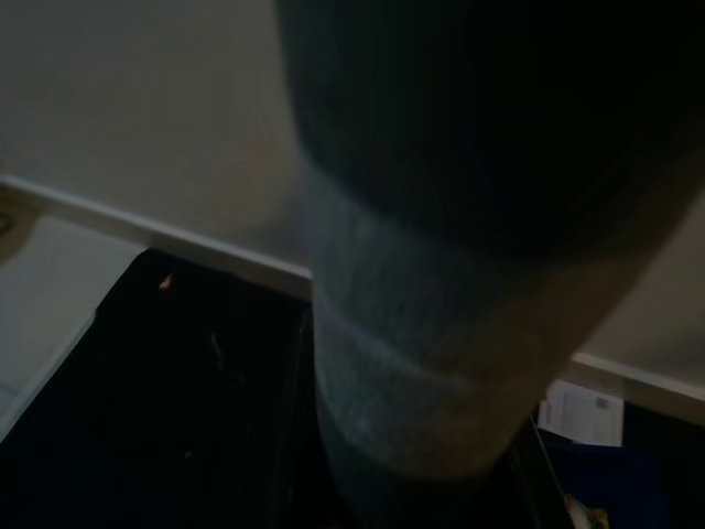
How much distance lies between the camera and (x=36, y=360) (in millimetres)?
744

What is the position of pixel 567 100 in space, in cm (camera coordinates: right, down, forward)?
(1.8, -1.3, 3.7)

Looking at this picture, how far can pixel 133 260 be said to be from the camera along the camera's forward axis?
2.773 feet

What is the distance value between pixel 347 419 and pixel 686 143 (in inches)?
1.94

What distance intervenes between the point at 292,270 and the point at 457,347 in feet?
2.346

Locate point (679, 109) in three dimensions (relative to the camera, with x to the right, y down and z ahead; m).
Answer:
(0.027, -0.013, 0.037)

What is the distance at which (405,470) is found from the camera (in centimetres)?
6.2

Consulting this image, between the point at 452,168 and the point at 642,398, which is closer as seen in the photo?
the point at 452,168

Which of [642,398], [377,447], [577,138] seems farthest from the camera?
[642,398]

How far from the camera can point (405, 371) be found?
0.169 feet

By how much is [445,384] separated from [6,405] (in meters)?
0.894

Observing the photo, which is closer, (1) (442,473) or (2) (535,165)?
(2) (535,165)

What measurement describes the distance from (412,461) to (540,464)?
22 mm

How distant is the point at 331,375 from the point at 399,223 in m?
0.027

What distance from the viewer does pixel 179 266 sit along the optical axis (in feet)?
2.767

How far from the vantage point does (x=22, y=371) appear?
73.3 cm

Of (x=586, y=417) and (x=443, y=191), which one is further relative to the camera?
(x=586, y=417)

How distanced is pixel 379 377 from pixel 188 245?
805 millimetres

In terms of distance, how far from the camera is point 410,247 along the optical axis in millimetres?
43

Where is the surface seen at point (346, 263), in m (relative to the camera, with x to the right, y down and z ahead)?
(-0.001, 0.000, 0.048)

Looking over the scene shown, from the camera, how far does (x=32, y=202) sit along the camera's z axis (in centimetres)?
86.7

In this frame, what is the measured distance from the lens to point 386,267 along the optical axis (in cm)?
4.5

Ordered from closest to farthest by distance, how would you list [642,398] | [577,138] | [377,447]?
[577,138] → [377,447] → [642,398]
